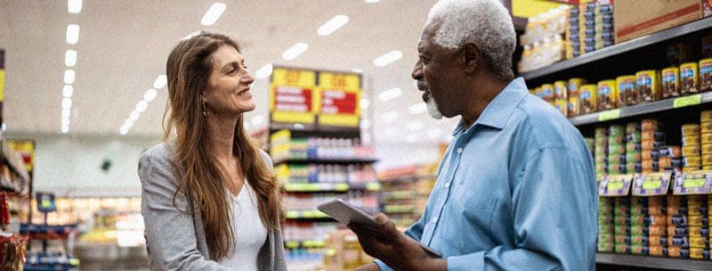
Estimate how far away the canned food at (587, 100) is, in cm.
335.0
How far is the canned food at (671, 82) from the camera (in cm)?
289.3
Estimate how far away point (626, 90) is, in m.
3.12
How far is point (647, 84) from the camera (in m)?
3.00
